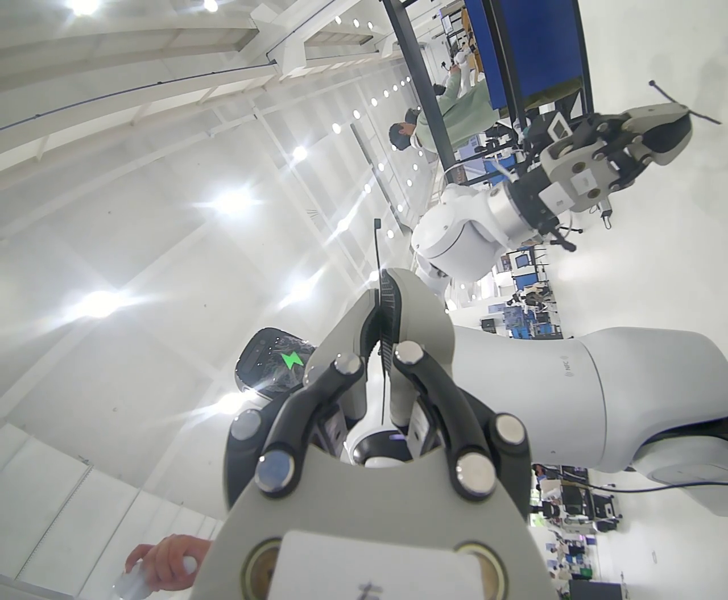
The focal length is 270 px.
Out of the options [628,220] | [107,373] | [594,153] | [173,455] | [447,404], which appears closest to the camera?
[447,404]

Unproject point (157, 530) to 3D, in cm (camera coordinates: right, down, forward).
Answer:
(-206.8, 228.9, 224.9)

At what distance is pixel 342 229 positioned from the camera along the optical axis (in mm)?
4895

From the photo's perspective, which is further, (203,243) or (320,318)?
(320,318)

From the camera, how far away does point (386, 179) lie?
19.958 ft

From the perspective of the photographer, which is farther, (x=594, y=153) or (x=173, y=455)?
(x=173, y=455)

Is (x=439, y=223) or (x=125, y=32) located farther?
(x=125, y=32)

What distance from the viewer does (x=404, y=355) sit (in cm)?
8.7

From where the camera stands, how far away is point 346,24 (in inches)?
194.53

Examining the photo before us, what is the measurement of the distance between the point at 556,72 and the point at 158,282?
349.8 cm

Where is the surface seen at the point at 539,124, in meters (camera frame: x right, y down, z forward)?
(0.196, -0.196, 0.322)

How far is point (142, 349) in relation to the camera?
2464mm

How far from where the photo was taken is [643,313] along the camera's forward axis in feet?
6.290

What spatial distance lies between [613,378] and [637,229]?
6.770 feet

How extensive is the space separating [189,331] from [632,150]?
345.6 centimetres

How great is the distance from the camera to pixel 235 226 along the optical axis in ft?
10.965

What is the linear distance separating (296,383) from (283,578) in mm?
571

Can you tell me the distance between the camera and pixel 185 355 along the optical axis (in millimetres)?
2753

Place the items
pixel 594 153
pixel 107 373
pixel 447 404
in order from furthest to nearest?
pixel 107 373
pixel 594 153
pixel 447 404

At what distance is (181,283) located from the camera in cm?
279.5

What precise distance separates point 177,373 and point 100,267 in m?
1.233

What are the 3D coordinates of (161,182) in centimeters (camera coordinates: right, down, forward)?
(-231.6, -112.1, 275.5)

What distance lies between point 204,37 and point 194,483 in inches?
209.46
